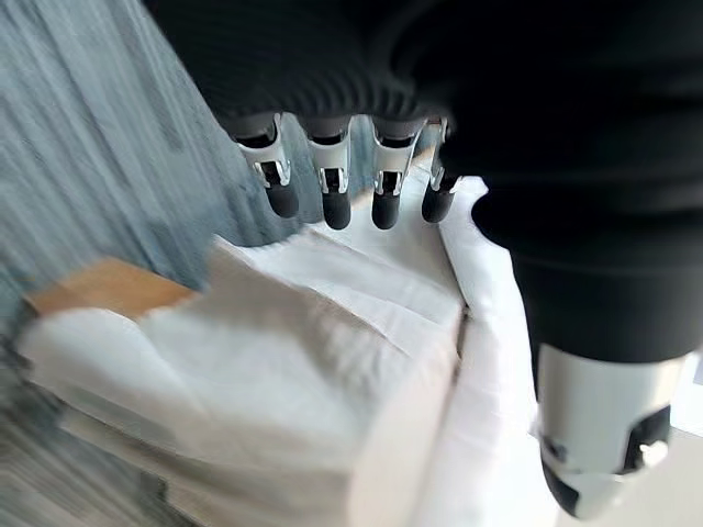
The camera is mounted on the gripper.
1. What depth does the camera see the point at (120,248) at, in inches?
24.7 in
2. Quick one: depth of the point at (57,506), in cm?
65.8 cm
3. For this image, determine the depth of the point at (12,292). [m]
0.511 m
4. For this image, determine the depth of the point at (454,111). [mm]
57 mm
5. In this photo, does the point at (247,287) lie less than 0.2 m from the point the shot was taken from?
no
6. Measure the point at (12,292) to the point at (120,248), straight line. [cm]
16.3 cm
